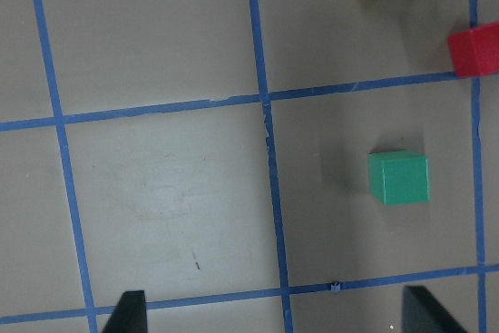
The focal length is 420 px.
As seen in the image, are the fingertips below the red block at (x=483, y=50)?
Yes.
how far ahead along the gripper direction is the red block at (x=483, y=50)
Approx. 286 millimeters.
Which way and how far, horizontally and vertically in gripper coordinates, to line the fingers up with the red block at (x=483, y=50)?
The gripper should go 235 millimeters right and 125 millimeters up.
